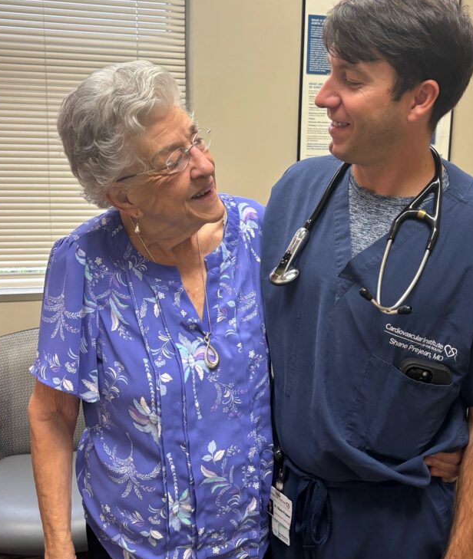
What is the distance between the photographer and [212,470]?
3.73 feet

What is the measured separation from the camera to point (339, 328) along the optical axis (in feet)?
3.54

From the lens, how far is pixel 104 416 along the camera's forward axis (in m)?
1.17

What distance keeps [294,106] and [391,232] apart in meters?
1.59

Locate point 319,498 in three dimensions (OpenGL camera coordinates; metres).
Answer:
(0.15, -0.39, -1.13)

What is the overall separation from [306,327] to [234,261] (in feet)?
0.67

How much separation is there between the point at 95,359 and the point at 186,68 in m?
1.64

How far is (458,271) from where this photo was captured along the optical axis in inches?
39.9

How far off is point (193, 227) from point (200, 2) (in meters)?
1.52

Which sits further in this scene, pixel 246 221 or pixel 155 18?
pixel 155 18

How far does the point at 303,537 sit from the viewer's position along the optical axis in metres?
1.16

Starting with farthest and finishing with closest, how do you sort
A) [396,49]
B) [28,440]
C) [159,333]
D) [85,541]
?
[28,440], [85,541], [159,333], [396,49]

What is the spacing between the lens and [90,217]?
99.9 inches

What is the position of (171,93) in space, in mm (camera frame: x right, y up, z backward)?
(-114, 330, -1150)

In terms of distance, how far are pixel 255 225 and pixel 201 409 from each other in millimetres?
391

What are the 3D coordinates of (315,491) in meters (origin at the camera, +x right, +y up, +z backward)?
(0.14, -0.38, -1.13)

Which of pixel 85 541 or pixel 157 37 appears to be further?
pixel 157 37

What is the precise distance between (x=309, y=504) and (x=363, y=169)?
61 cm

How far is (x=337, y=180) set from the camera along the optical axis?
1.19 metres

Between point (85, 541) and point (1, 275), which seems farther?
point (1, 275)

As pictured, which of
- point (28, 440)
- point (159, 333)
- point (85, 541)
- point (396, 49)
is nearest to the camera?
point (396, 49)

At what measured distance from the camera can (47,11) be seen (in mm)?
2368

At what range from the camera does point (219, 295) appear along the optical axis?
119cm
